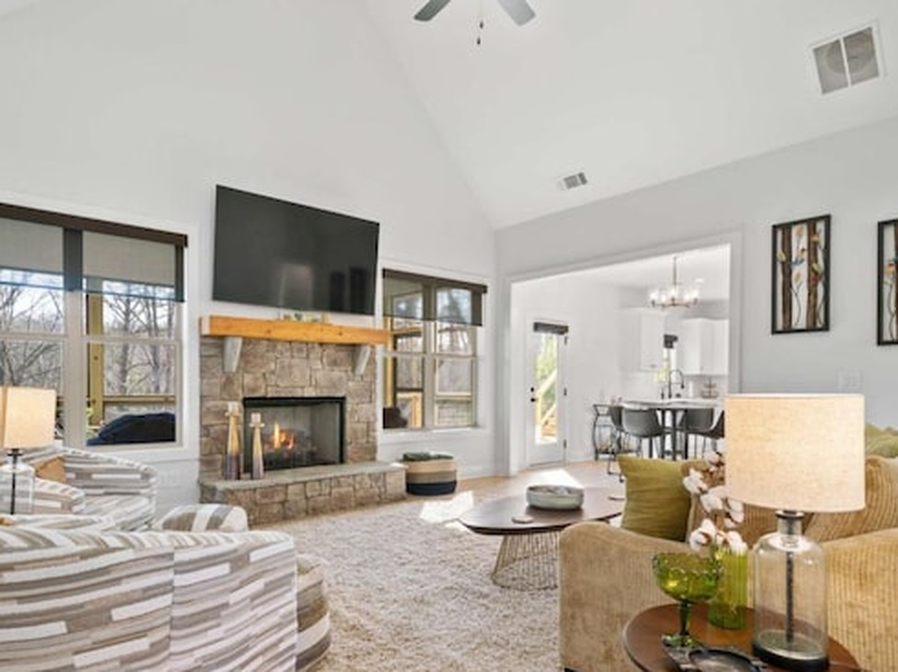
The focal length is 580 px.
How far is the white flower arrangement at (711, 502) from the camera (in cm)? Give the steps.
Endpoints: (711, 453), (720, 551)
True span ≈ 25.2 cm
Apparent span = √((720 − 711)² + (551 − 453)²) = 98 px
Distance from the camera = focal length × true span ÷ apparent span = 580 × 25.2 ÷ 98 = 149.1 cm
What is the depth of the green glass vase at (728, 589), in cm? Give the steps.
Endpoints: (733, 551), (725, 629)
True span ≈ 20.9 cm
Apparent span = √((733 − 725)² + (629 − 551)²) = 78 px
Distance from the camera = focal length × true span ÷ apparent span = 580 × 20.9 ÷ 78 = 155.4 cm
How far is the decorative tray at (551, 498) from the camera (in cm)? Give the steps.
Endpoints: (525, 496), (584, 499)
True span ≈ 33.2 cm
Apparent span = √((584 − 525)² + (499 − 496)²) = 59 px
Distance from the camera = focal length × true span ÷ apparent span = 580 × 33.2 ÷ 59 = 326.4 cm
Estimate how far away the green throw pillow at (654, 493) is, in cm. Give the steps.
Endpoints: (655, 458), (655, 538)
True span ≈ 27.2 cm
Apparent span = 538 − 458 = 80 px
Distance from the camera = focal length × true span ÷ apparent span = 580 × 27.2 ÷ 80 = 197.2 cm
